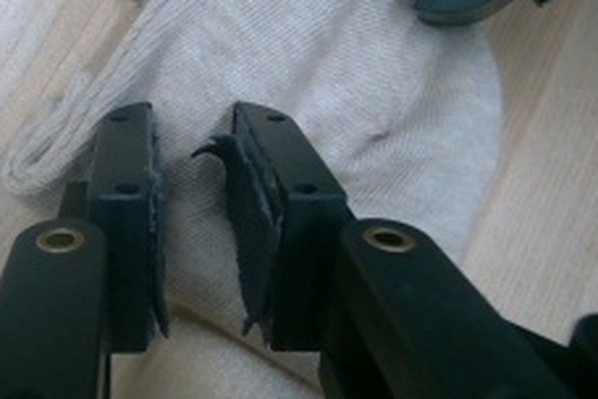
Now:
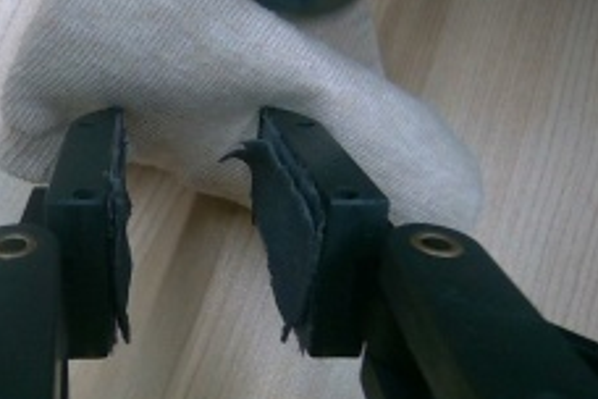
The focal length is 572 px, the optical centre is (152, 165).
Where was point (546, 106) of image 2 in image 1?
out of view
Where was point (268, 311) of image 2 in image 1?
hidden
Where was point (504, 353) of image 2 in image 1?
on the gripper
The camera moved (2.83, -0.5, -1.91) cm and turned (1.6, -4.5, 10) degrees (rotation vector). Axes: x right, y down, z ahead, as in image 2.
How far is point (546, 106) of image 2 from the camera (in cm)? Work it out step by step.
Same point in image 1: out of view, so can't triangulate
Estimated depth ~ 14.7 cm
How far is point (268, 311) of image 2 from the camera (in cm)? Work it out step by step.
Same point in image 1: hidden, so can't triangulate
Estimated depth ~ 13.2 cm
